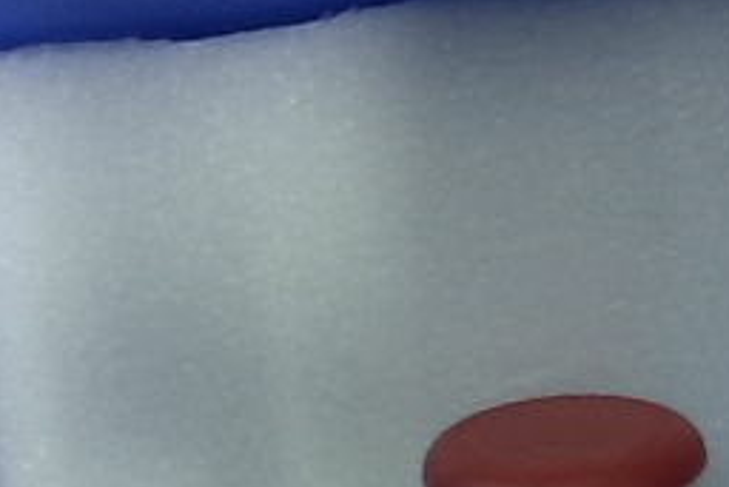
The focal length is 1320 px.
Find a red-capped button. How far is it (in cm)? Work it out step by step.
Location: (553, 471)
Opposite edges: (425, 471), (701, 471)
Size in pixels = 701 − 425 = 276 px
True size ≈ 3.6 cm
Distance = focal length × true size / size in pixels = 1320 × 3.6 / 276 = 17.2 cm
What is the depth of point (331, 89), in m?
0.190
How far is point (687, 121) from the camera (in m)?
0.191
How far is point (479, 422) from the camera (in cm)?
18.7
